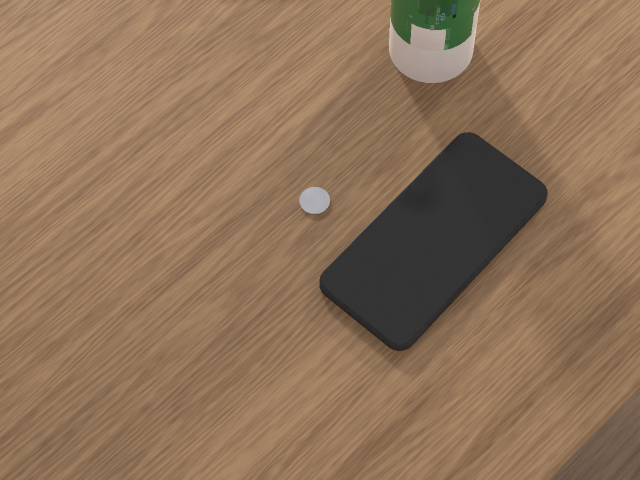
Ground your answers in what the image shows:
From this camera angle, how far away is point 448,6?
3.166 ft

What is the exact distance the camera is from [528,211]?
990 millimetres

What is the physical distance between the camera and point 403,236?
0.983 m

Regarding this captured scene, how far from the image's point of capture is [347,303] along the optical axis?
961mm

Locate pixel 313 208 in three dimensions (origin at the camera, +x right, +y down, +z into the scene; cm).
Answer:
(-0.4, -2.1, 100.0)

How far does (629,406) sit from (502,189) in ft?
2.252

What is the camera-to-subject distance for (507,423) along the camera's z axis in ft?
3.057

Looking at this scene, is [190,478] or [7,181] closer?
[190,478]

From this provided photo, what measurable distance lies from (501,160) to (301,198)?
0.451 feet

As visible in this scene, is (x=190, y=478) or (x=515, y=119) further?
(x=515, y=119)

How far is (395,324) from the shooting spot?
0.954m

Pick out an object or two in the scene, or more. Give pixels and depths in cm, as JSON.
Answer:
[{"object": "phone", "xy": [433, 240], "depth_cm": 98.1}]

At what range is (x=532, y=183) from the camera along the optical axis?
3.278ft

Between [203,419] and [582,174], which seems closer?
[203,419]

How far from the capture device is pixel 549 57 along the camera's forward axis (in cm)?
105.4

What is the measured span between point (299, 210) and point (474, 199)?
0.385 ft

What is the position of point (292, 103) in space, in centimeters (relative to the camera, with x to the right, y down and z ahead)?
(-1.9, -9.5, 104.0)

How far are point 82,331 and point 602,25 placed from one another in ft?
1.398
